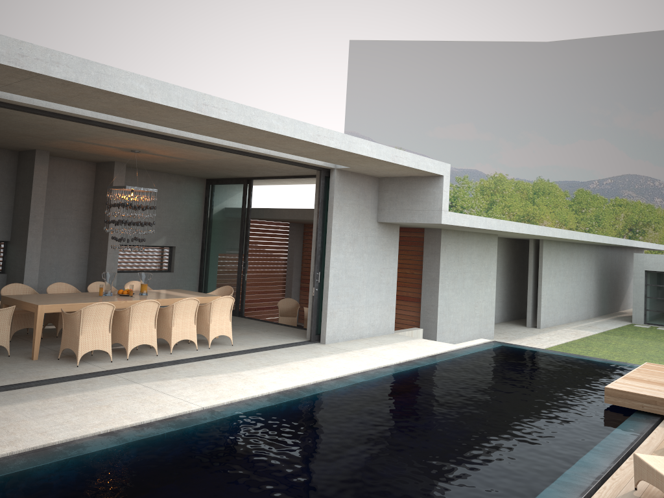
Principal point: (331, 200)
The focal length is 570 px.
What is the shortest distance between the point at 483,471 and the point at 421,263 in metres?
9.55

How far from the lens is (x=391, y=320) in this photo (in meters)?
12.2

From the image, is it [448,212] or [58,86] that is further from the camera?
[448,212]

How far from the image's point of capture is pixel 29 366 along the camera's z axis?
7.57 m

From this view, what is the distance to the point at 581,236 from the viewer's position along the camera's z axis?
17595 millimetres

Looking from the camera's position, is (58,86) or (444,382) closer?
(58,86)

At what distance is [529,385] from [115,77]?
6870mm

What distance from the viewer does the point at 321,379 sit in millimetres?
7904

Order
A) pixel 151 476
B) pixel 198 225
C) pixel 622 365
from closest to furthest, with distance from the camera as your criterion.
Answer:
pixel 151 476, pixel 622 365, pixel 198 225

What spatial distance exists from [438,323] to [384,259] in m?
2.87

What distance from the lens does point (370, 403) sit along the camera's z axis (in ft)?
22.7

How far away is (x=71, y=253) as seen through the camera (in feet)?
38.6

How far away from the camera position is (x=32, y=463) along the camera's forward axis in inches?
182

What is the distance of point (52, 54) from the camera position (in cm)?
524

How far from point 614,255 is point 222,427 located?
82.2 feet

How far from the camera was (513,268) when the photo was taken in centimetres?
2110

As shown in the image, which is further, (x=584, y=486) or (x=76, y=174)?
(x=76, y=174)

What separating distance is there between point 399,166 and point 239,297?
5.51m

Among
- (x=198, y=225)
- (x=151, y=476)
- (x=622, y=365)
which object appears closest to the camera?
(x=151, y=476)

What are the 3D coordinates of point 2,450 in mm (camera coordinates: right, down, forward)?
(-2775, 2105, 4823)

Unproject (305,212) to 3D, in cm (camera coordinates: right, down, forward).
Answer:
(-60, 26, 1309)

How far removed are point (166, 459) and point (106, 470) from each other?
1.65 feet

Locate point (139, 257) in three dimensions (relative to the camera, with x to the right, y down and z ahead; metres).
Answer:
(-4.41, 1.29, 13.16)
